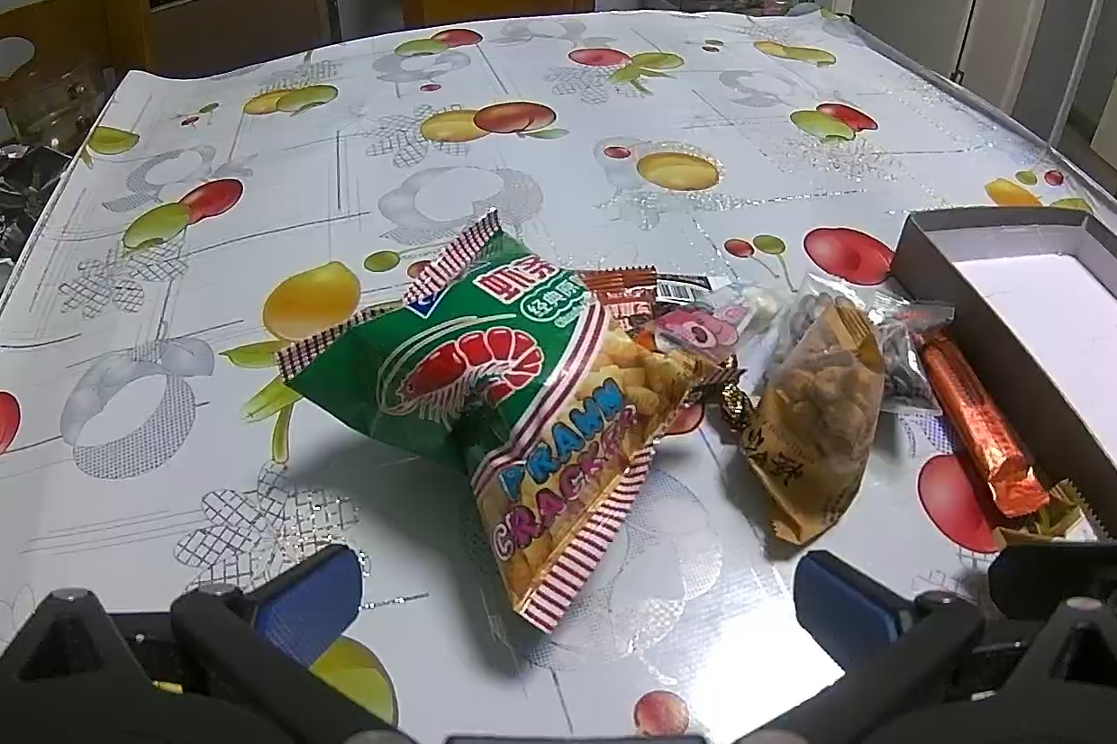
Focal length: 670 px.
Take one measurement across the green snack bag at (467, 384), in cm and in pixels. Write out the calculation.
Real span: about 10.9 cm
Edge pixels: (363, 311), (633, 501)
Apparent span = sqrt((633 - 363)^2 + (501 - 311)^2) = 330 px
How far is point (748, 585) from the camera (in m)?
0.225
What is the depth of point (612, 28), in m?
0.633
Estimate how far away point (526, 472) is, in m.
0.187
